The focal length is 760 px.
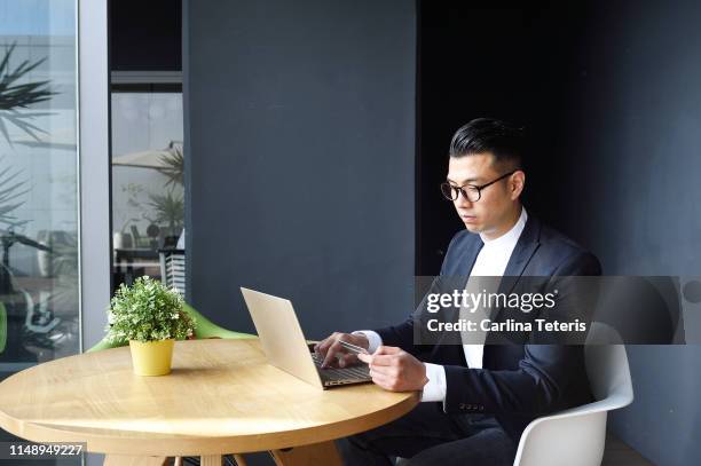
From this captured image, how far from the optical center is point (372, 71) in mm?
3746

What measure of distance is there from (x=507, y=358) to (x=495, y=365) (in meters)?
0.05

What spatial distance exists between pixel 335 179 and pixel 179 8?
4.67 meters

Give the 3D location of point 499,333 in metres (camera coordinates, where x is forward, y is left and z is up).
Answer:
(2.37, -0.47, -0.31)

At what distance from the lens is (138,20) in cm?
774

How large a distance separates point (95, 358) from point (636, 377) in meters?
3.34

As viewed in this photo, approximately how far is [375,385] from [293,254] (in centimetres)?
179

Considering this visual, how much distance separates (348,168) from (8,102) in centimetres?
159

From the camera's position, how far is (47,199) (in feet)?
11.6

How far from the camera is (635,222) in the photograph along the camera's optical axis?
15.1 ft

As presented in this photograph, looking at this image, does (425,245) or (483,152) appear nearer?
(483,152)

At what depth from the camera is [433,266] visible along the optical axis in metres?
6.57

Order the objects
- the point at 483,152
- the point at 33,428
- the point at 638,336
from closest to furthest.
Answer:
the point at 33,428, the point at 483,152, the point at 638,336

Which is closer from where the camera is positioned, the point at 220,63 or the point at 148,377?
the point at 148,377

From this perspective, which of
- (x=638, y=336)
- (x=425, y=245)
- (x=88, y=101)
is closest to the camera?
(x=88, y=101)

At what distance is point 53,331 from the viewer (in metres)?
3.56

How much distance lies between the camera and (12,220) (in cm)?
344

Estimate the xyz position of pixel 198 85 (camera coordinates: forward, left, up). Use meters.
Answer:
(3.71, 0.74, 0.72)

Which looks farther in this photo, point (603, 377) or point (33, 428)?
point (603, 377)

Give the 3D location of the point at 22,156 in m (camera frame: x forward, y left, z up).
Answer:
(3.46, 1.50, 0.35)

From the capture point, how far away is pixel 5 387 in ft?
6.63

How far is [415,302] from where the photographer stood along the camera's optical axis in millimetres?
3812

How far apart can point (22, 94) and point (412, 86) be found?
5.99ft
